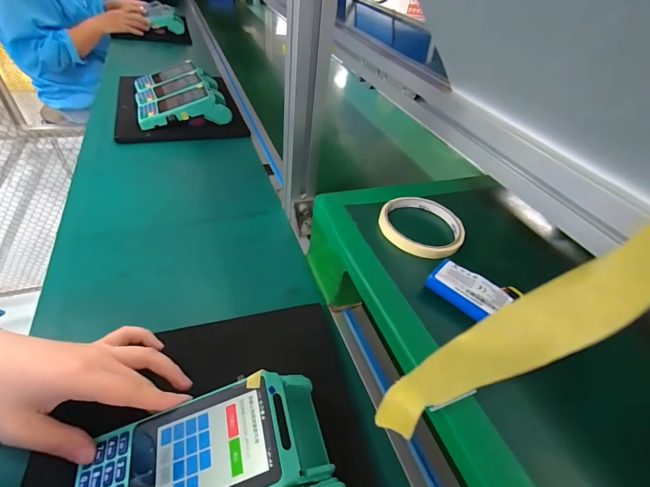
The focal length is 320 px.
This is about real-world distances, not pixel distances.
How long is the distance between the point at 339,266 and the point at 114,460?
0.759 feet

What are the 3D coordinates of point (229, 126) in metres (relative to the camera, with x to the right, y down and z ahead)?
(-0.199, -0.242, 0.656)

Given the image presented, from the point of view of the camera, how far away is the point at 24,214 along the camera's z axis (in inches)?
33.24

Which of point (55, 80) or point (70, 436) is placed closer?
point (70, 436)

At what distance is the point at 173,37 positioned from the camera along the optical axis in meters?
1.079

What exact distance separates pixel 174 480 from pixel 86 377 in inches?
3.63

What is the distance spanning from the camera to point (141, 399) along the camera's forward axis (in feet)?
0.757

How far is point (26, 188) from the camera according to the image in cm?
81.4

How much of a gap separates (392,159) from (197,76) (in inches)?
20.53

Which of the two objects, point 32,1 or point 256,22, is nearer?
point 32,1

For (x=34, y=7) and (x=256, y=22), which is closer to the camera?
(x=34, y=7)

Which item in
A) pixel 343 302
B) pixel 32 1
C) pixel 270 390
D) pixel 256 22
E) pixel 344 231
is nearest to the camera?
pixel 270 390

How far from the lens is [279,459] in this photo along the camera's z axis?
20.6cm

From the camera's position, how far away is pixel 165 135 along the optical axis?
606 mm

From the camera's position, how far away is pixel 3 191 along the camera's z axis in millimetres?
800

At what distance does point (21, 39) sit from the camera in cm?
88.7

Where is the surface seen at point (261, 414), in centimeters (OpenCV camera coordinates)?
(-4.5, 12.2, 22.6)

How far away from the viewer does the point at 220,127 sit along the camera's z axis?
0.649 meters

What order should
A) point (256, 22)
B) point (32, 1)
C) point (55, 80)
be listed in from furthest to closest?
point (256, 22), point (55, 80), point (32, 1)

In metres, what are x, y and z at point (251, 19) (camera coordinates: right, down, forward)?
(-0.378, -1.160, 1.638)

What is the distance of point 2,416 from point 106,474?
2.96 inches

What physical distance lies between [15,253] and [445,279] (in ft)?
3.736

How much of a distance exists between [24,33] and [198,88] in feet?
2.289
